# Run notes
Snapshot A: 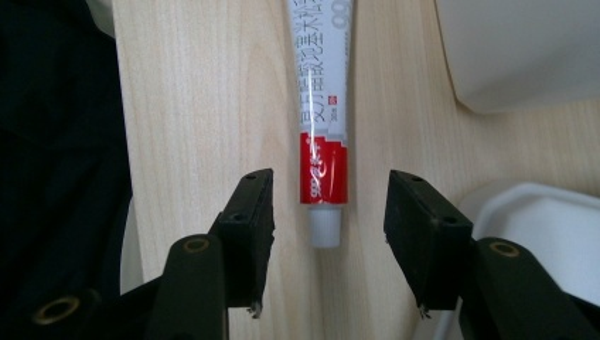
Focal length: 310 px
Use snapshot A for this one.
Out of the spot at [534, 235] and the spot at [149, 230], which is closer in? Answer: The spot at [534, 235] is nearer the lens.
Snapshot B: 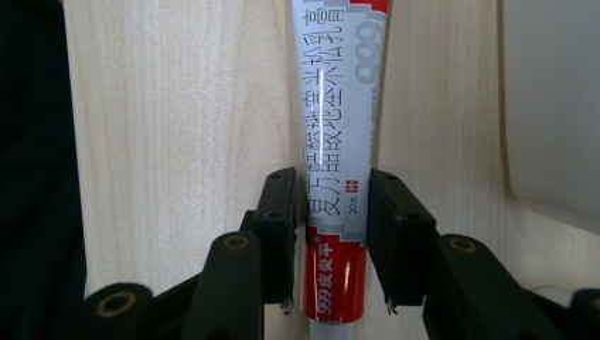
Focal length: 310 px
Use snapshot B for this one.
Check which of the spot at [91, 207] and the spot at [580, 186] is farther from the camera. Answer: My answer is the spot at [91, 207].
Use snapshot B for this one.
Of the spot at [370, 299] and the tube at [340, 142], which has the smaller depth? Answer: The tube at [340, 142], it seems.
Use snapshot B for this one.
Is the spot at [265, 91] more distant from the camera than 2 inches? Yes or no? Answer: Yes.
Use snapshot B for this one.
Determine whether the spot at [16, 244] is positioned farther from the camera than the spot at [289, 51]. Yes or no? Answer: Yes.
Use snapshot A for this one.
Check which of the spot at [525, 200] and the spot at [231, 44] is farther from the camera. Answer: That's the spot at [231, 44].
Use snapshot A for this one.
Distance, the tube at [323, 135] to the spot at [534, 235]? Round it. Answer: About 4 inches, straight-line.
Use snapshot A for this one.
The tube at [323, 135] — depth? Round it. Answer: Roughly 5 inches.
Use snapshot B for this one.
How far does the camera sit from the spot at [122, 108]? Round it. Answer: Close to 4 inches.
